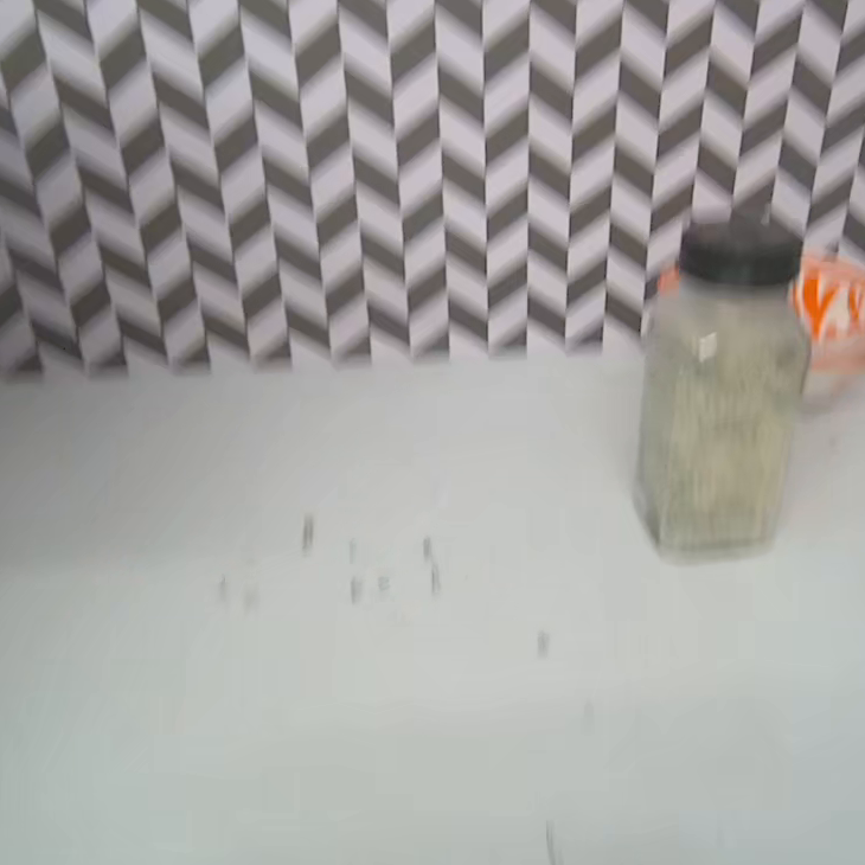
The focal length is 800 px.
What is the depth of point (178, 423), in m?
0.435
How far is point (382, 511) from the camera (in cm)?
36.5
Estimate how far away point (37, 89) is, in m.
0.431
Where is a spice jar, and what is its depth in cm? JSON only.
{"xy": [713, 414], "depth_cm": 29.8}
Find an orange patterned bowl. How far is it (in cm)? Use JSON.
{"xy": [849, 309], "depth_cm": 42.1}
